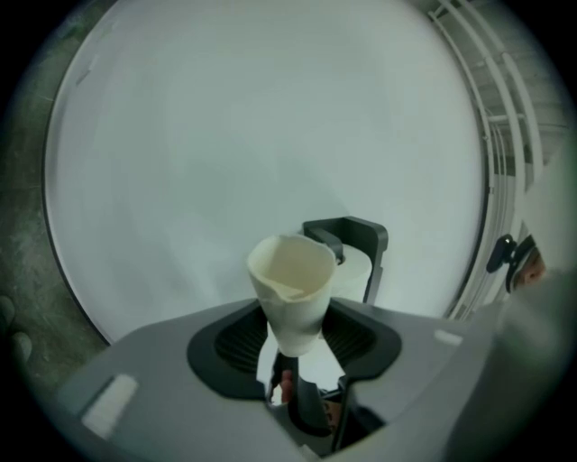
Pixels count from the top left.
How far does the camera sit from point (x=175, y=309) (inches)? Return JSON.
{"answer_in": 8.5}
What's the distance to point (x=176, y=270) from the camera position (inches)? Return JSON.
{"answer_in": 7.9}
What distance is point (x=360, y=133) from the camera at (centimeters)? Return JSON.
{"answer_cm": 20.2}
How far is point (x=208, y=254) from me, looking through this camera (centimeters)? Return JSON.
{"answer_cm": 20.7}
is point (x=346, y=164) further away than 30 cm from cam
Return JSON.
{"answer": false}
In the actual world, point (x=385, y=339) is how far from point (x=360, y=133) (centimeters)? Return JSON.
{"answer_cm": 29.1}
